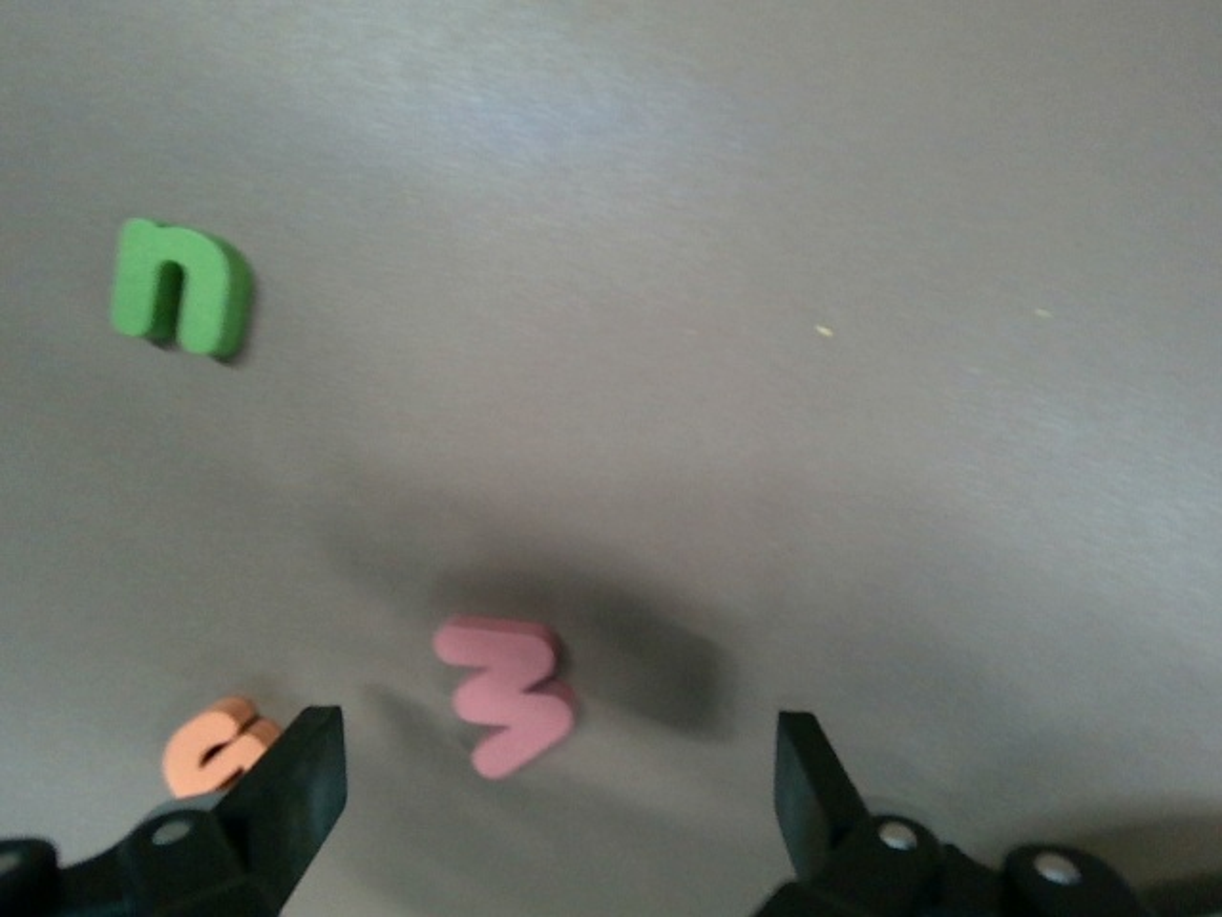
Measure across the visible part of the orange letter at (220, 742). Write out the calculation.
Real size: about 2.5 cm
Endpoints: (172, 790), (255, 708)
Size in pixels = sqrt((255 - 172)^2 + (790 - 708)^2) = 117 px
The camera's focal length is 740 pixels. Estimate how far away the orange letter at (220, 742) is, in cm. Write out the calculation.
Depth = focal length * real size / size in pixels = 740 * 2.5 / 117 = 15.8 cm
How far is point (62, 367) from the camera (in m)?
0.159
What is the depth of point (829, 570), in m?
0.159
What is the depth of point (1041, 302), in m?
0.148
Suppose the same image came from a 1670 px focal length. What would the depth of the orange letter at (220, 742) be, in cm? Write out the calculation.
Depth = focal length * real size / size in pixels = 1670 * 2.5 / 117 = 35.7 cm
